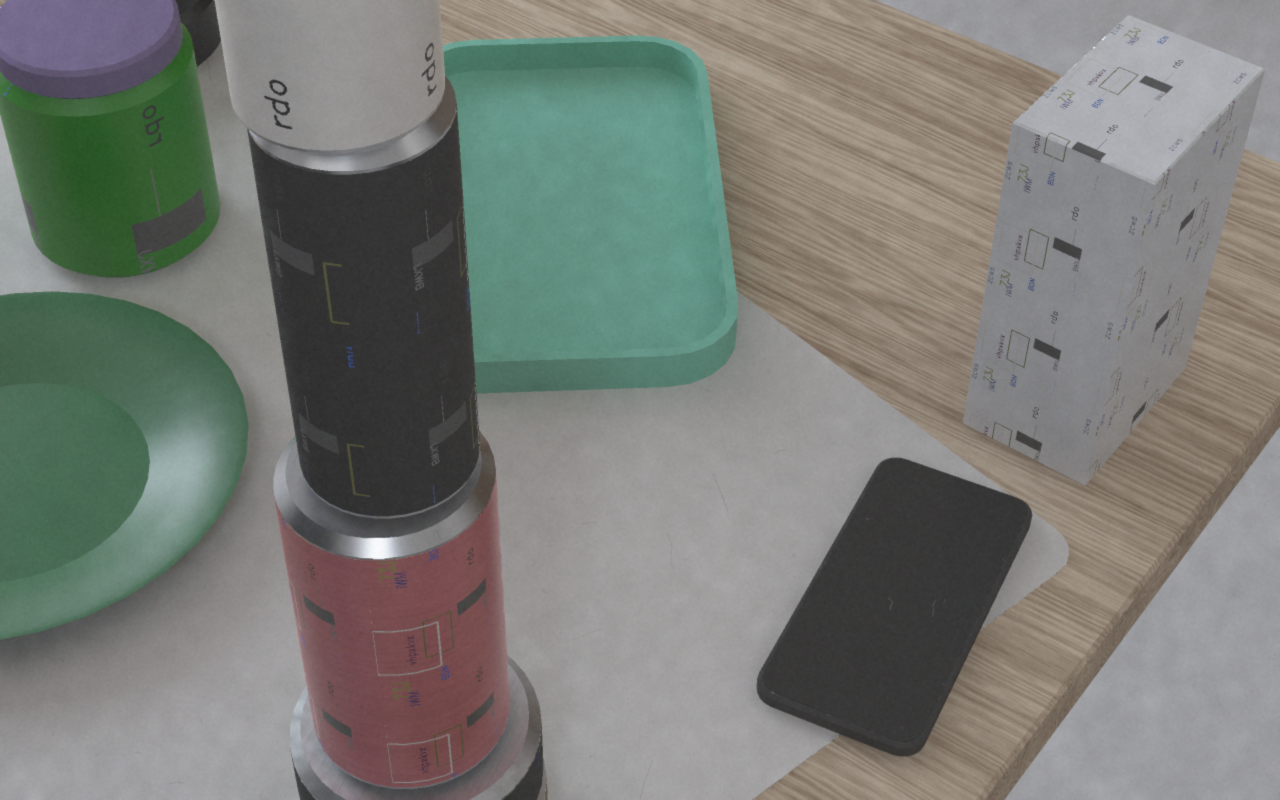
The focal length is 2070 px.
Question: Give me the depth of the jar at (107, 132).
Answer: 898 millimeters

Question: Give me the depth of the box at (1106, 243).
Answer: 789 millimeters

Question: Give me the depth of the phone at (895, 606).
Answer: 813 millimeters

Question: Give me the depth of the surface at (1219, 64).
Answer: 811 millimeters

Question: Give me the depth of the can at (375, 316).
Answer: 538 millimeters

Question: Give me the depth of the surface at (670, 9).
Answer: 1123 millimeters

